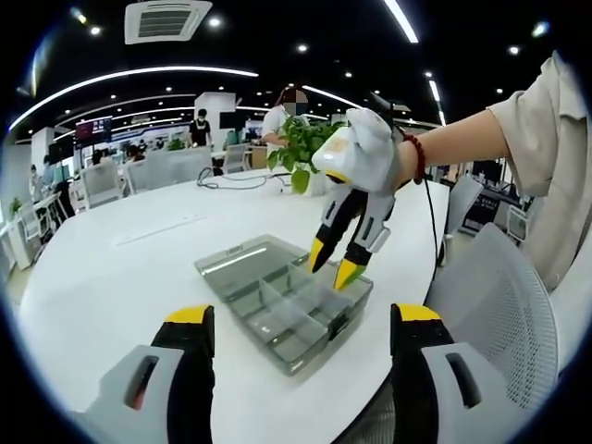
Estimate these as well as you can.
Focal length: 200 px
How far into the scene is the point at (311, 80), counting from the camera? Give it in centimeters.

Maybe 430.1 centimeters.

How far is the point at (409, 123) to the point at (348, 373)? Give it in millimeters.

About 6392 millimeters apart.

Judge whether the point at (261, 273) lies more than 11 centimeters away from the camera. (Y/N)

Y

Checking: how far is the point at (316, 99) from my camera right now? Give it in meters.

5.012 meters.

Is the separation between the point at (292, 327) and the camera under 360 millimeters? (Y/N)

Y

